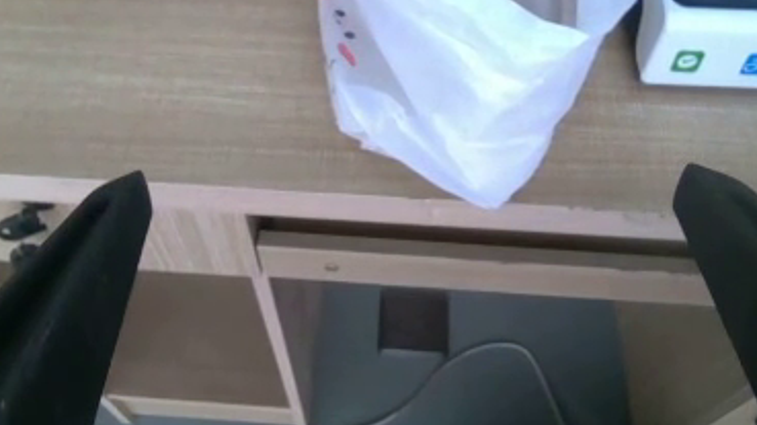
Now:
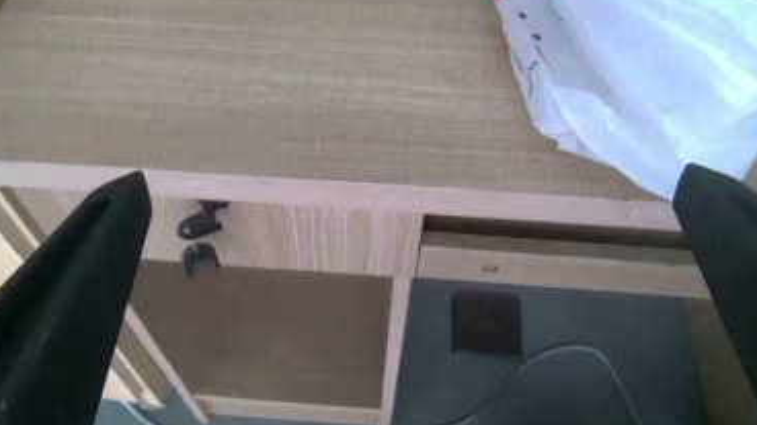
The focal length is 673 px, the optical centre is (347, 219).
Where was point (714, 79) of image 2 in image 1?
[465, 76]
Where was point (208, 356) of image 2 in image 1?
[124, 356]
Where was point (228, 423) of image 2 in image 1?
[149, 423]
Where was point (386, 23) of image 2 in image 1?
[215, 23]
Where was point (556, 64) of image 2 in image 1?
[361, 63]
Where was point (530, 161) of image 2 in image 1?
[333, 160]
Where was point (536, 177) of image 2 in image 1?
[337, 176]
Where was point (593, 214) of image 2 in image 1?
[398, 213]
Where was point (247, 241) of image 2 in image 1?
hidden
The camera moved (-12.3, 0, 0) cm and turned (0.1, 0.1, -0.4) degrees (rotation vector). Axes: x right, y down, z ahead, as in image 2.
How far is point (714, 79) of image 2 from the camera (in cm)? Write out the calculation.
Match in image 1: (465, 76)
Lens distortion: small
Without the rotation = (465, 76) rotated by (-0.1, -0.1, 0.4) degrees = (465, 78)
Disparity in x = 465 - 714 = -249 px
Pixels from centre = 465 - 347 = 118 px
Depth = (focal length * move right - pixels from centre * move ahead) / disparity = (673 * (-12.3) - 118 * 0) / (-249) = (-8277.9 - 0) / (-249) = -8277.9 / (-249) = 33.2 cm
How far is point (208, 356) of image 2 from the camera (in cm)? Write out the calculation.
Match in image 1: (124, 356)
Lens distortion: small
Without the rotation = (124, 356) rotated by (-0.1, -0.1, 0.4) degrees = (122, 356)
Disparity in x = 122 - 208 = -86 px
Pixels from centre = 122 - 347 = -225 px
Depth = (focal length * move right - pixels from centre * move ahead) / disparity = (673 * (-12.3) - (-225) * 0) / (-86) = (-8277.9 - 0) / (-86) = -8277.9 / (-86) = 96.3 cm
